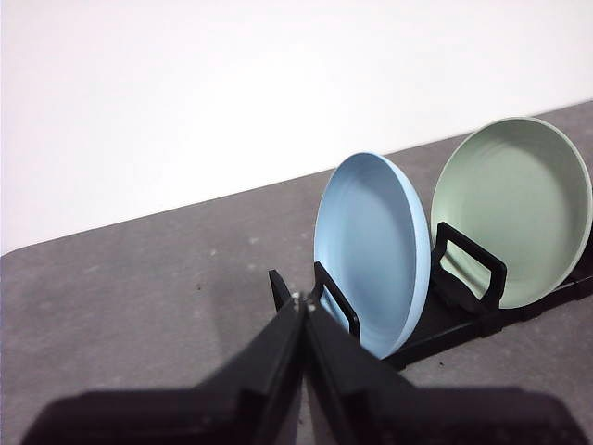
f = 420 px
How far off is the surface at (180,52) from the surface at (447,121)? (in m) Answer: 0.554 m
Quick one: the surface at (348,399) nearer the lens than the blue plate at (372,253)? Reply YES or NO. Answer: YES
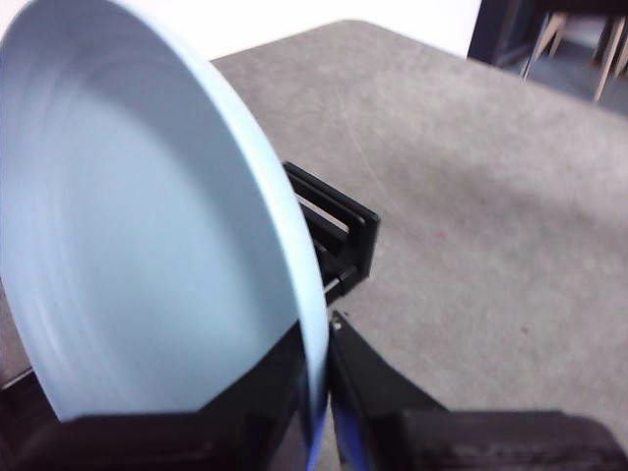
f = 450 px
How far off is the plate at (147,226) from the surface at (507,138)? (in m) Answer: 0.617 m
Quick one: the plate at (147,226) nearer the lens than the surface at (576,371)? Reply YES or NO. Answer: YES
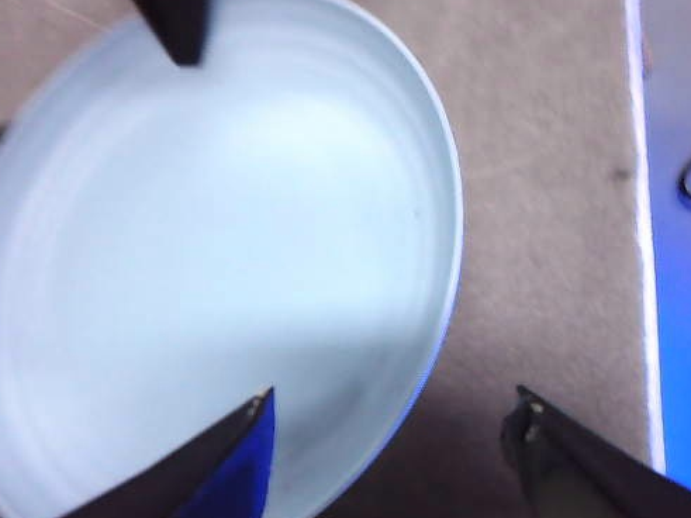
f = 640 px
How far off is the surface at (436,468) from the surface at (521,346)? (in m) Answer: 0.064 m
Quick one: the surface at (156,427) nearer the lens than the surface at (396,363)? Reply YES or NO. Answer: NO
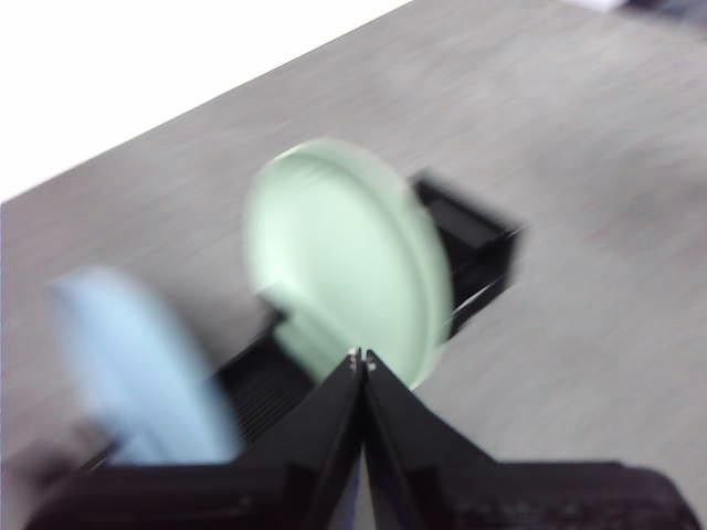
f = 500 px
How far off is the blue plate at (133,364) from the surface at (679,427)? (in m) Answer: 0.397 m
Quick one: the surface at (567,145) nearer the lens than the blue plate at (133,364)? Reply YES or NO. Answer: NO
